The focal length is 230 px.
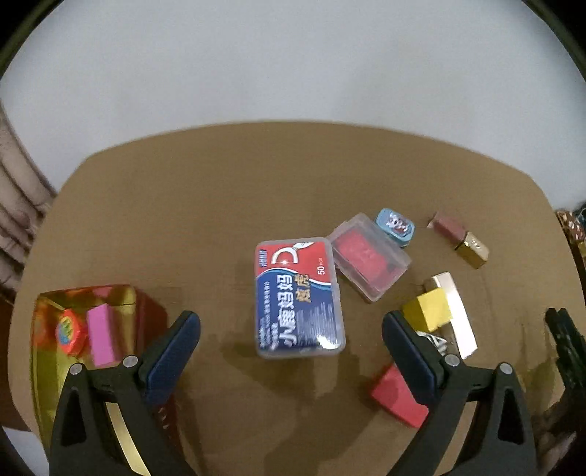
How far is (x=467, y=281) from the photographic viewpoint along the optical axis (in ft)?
0.63

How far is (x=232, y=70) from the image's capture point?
254mm

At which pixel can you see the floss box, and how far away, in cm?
(299,298), 15.0 cm

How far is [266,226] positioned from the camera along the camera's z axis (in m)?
0.23

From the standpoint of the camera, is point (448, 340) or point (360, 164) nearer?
point (448, 340)

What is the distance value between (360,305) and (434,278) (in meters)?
0.08

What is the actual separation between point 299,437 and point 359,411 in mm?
52

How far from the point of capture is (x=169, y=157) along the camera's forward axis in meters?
0.29

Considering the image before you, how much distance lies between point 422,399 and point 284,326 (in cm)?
9.8

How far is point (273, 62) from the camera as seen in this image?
0.802ft

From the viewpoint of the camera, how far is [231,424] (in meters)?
0.14

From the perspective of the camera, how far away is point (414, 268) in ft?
0.66

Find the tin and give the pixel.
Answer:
(44,362)

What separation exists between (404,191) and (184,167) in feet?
0.96

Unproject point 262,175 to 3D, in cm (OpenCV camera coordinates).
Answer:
(-3.4, -8.5, 26.2)

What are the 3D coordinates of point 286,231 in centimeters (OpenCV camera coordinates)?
(-0.5, -1.4, 22.3)

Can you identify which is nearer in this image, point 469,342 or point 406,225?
point 469,342

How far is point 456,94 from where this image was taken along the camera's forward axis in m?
0.23

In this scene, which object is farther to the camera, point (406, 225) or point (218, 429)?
point (406, 225)
